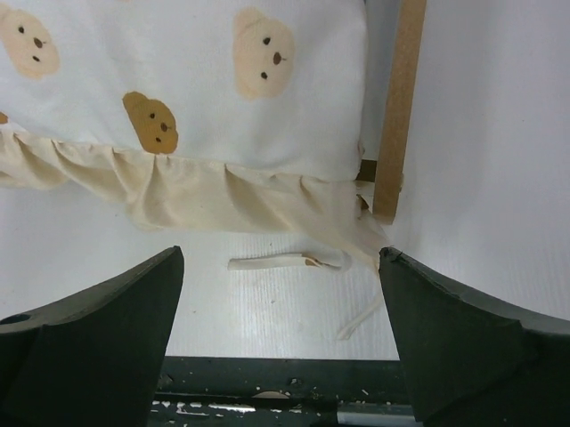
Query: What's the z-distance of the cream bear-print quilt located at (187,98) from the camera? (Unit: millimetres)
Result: 179 mm
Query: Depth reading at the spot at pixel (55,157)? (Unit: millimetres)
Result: 237 mm
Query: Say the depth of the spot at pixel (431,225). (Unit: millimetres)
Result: 291 mm
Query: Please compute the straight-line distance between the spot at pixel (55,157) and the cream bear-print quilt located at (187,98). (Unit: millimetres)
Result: 124 mm
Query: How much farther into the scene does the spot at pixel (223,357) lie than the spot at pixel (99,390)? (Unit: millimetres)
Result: 255 mm
